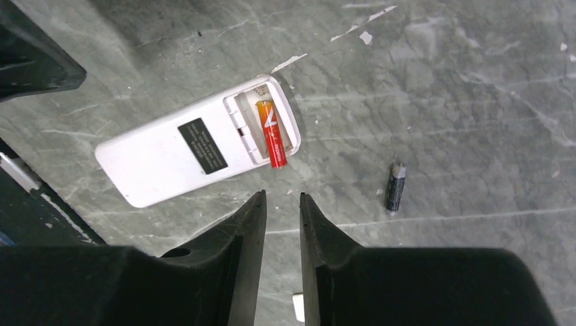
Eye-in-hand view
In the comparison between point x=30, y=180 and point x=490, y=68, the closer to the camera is point x=490, y=68.
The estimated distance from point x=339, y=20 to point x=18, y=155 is 0.246 metres.
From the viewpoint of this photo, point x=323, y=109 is 0.197 metres away.
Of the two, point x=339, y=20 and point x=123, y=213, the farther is point x=123, y=213.
